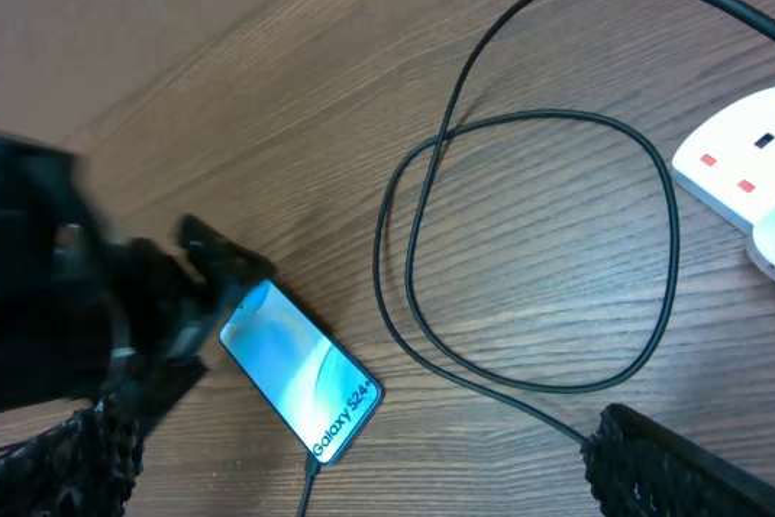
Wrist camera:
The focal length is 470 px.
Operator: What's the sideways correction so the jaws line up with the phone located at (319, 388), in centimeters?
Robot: left: 4.1cm
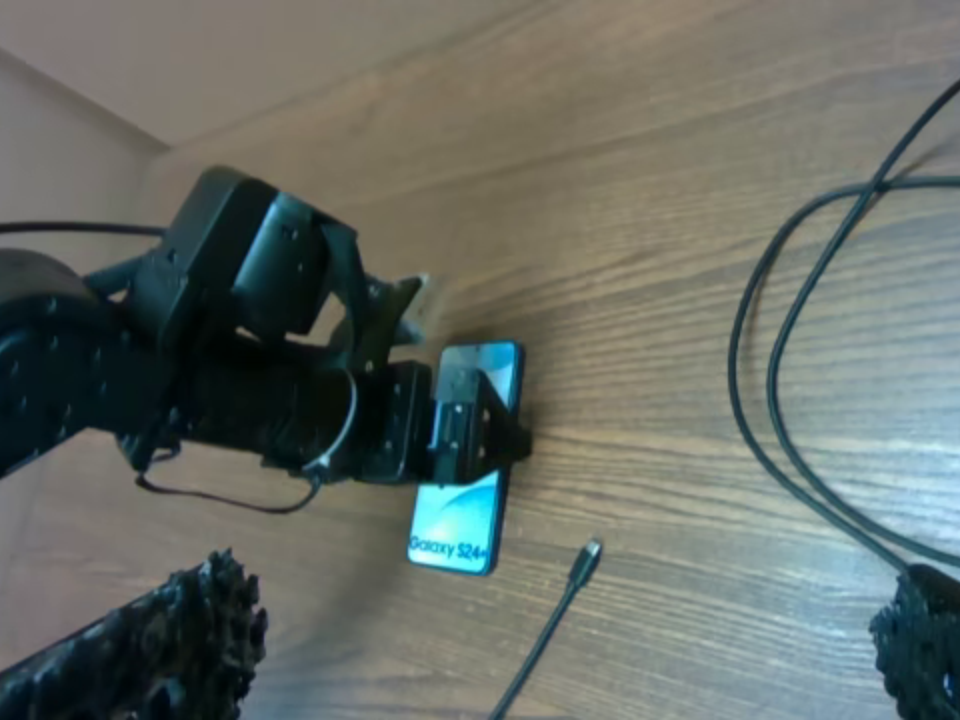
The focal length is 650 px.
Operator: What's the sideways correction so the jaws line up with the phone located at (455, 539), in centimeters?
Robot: left: 8.5cm
